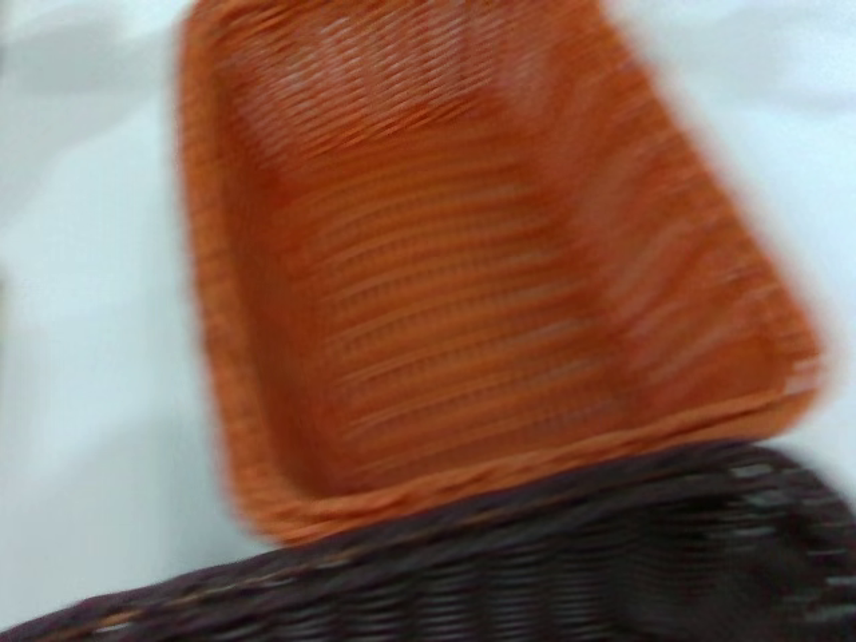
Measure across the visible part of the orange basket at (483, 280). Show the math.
Actual span ≈ 19.6 cm
Edges: (198, 281), (715, 184)
Span in pixels = √((715 - 198)² + (281 - 184)²) = 526 px
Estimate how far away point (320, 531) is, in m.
0.23
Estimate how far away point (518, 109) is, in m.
0.43
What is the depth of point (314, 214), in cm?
41.2
